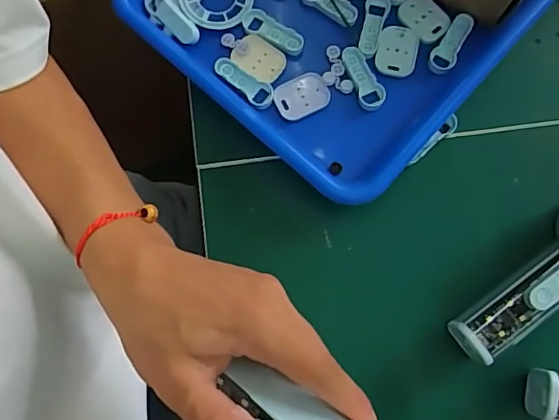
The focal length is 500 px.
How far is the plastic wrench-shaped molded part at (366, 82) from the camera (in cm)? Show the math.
Edge pixels: (351, 46), (377, 109)
Actual size ≈ 5.0 cm
Apparent size = sqrt((377 - 351)^2 + (109 - 46)^2) = 68 px
Distance from the camera = focal length * actual size / apparent size = 500 * 5.0 / 68 = 36.8 cm
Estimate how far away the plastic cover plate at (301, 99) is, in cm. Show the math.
Edge pixels: (277, 109), (327, 85)
Actual size ≈ 4.1 cm
Apparent size = sqrt((327 - 277)^2 + (109 - 85)^2) = 55 px
Distance from the camera = focal length * actual size / apparent size = 500 * 4.1 / 55 = 37.3 cm
